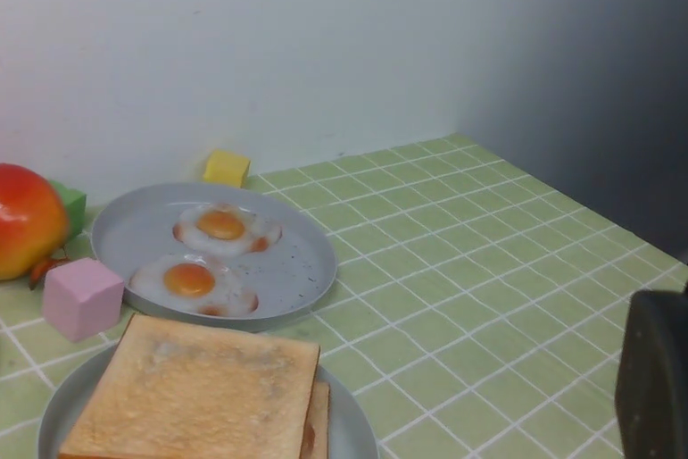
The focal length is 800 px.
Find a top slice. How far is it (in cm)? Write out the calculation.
Location: (203, 393)
Edges: (96, 385), (304, 420)
Span in the image = sqrt((304 - 96)^2 + (420 - 385)^2) = 211 px
True span: about 11.5 cm
Depth = focal length * true span / span in the image = 800 * 11.5 / 211 = 43.6 cm
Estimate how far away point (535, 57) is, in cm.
108.8
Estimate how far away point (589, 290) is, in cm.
81.5
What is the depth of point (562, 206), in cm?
99.4
